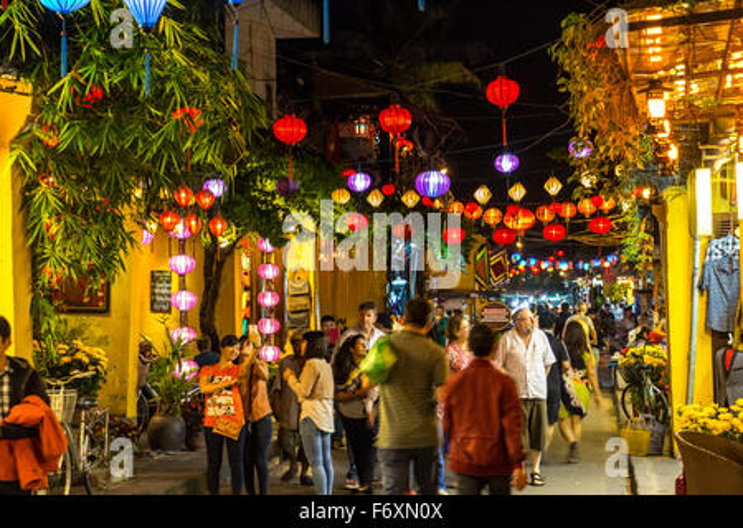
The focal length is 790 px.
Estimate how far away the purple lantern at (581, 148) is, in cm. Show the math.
Opposite edges: (568, 148), (593, 148)
True size ≈ 37.1 cm
Apparent size = 593 - 568 = 25 px
Distance from the camera = focal length * true size / apparent size = 790 * 37.1 / 25 = 1172.4 cm
